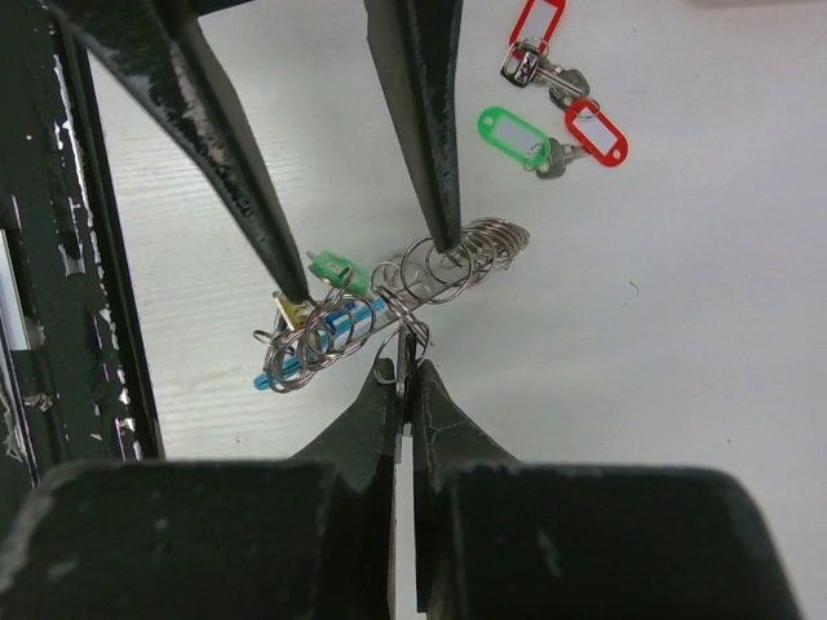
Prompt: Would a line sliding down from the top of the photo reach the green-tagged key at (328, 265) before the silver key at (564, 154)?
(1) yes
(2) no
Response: (2)

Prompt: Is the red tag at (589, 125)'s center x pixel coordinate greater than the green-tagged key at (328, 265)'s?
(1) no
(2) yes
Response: (2)

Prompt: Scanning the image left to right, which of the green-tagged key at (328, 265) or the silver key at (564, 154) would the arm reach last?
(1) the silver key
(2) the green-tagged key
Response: (1)

